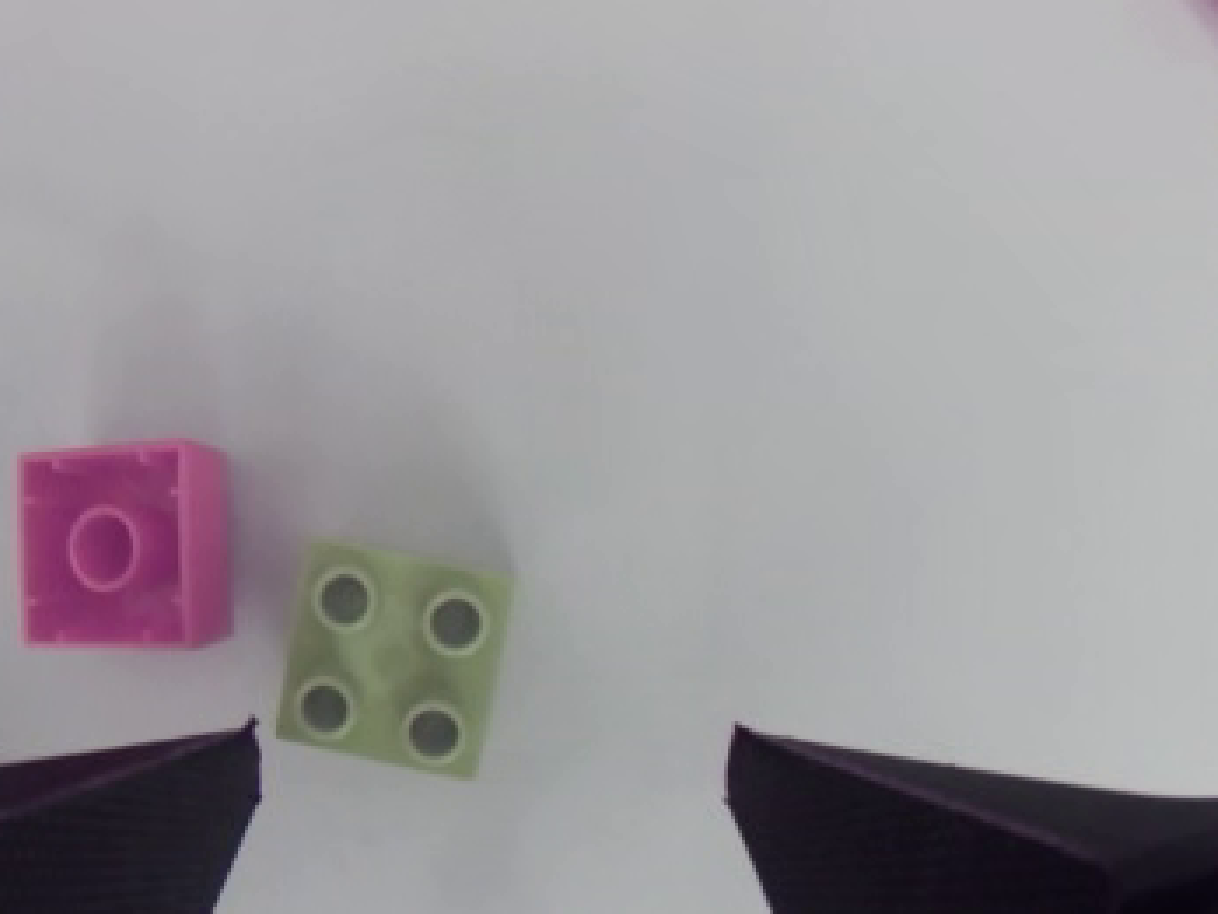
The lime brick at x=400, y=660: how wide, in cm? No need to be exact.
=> I'd estimate 3 centimetres.
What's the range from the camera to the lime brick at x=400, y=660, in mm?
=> Close to 112 millimetres.
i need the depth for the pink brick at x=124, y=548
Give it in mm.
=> About 115 millimetres from the camera.
